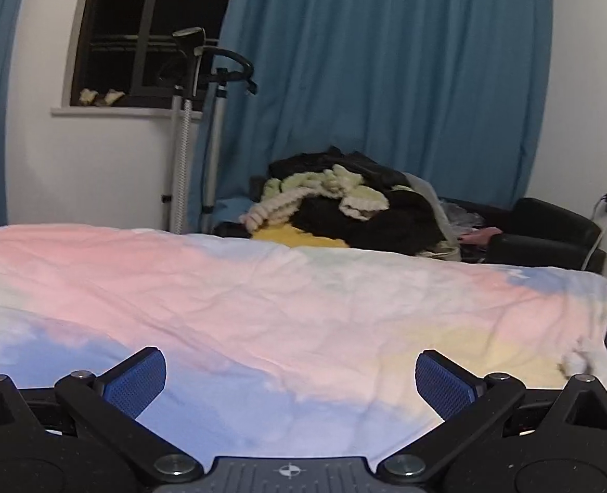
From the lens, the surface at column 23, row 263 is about 437 mm away.
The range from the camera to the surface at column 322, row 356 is 416 mm.
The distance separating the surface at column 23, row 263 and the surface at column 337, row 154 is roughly 1394 mm.
